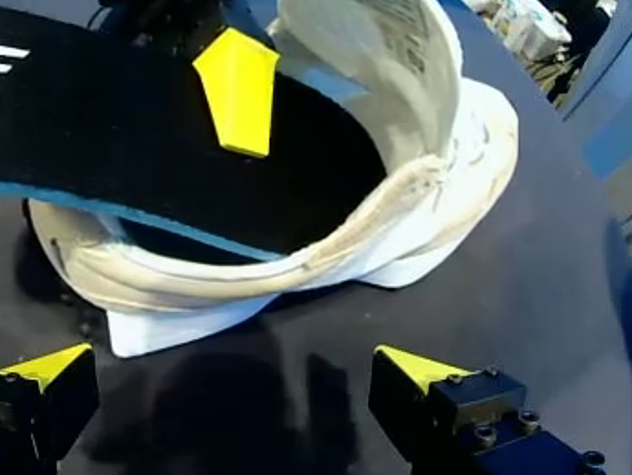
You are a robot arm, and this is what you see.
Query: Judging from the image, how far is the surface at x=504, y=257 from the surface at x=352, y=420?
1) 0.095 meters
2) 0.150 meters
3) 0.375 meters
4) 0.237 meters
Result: 2)
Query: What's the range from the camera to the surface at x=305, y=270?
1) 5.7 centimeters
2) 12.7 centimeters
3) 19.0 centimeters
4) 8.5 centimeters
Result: 2)
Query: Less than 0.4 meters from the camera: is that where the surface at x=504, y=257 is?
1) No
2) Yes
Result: 2)
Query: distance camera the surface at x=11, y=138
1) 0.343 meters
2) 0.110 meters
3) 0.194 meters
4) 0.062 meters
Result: 4)
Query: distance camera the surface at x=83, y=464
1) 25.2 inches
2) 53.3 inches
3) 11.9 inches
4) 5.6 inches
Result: 4)
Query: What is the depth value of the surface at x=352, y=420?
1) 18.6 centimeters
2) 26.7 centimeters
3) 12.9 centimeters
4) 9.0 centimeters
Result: 1)
